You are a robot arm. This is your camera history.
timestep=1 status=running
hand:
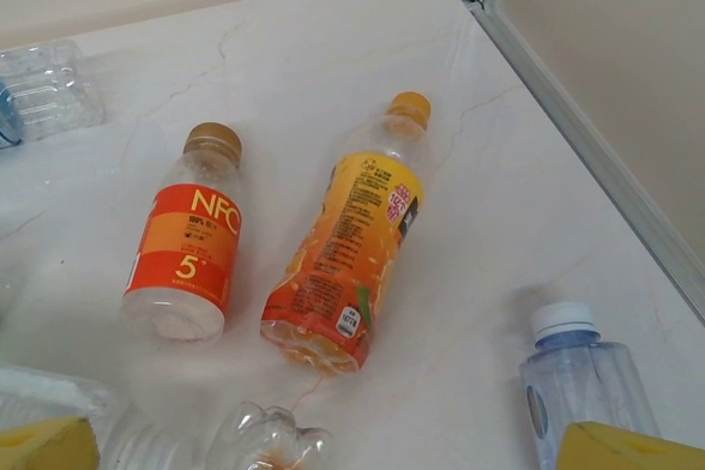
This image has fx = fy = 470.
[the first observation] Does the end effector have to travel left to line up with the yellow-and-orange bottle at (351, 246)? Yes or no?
No

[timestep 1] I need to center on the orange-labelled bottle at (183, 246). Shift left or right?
Left

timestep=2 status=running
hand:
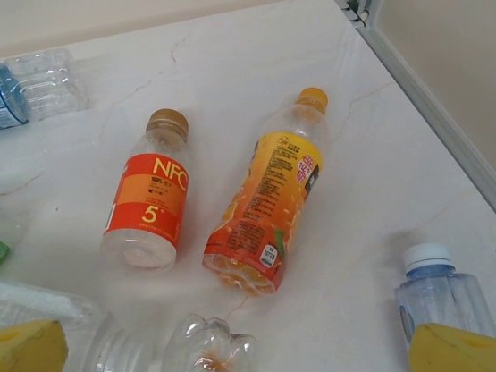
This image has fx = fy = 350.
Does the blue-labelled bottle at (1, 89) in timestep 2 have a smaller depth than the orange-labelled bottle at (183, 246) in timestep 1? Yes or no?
No

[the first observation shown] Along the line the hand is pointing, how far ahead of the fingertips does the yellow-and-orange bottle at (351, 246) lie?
Around 0.173 meters

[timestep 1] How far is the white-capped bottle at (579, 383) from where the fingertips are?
Around 0.191 meters

